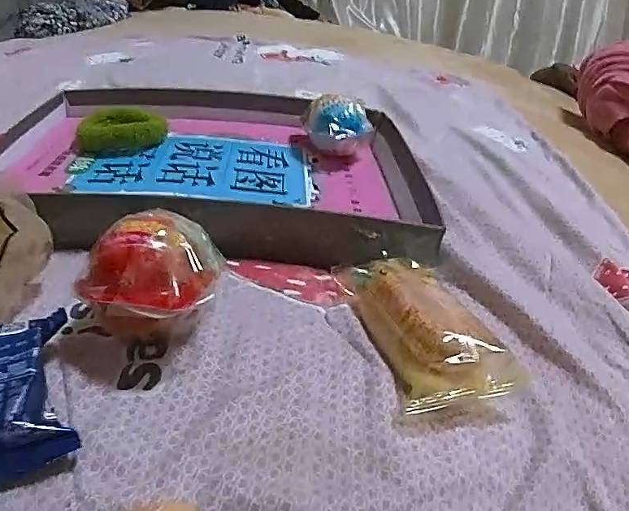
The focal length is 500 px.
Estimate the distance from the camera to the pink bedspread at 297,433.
16.1 cm.
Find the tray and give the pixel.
257,238
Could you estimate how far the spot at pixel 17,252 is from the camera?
19.0 cm.
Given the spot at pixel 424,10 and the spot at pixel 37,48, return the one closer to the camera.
The spot at pixel 37,48.
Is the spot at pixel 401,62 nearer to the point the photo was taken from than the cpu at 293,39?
This photo doesn't show any cpu.
